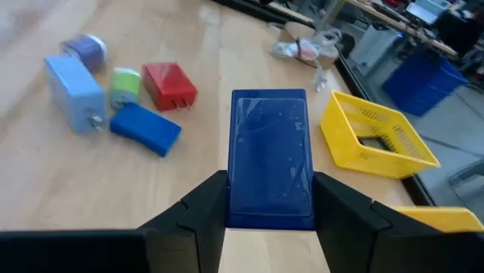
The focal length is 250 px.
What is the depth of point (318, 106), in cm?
43.6
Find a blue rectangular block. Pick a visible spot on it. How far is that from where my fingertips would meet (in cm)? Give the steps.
Where the fingertips would meet: at (266, 179), depth ≈ 10.9 cm
Blue rectangular block: at (78, 93), depth ≈ 20.3 cm
Ahead = object depth - fingertip depth = 20.3 - 10.9 = 9.4 cm
Right of the fingertips ≈ -14.9 cm
Down from the fingertips ≈ -5.5 cm
Straight-line distance = sqrt(ahead^2 + right^2 + down^2) = sqrt(9.4^2 + (-14.9)^2 + (-5.5)^2) = 18.5 cm
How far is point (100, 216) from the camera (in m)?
0.190
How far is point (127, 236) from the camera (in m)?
0.035
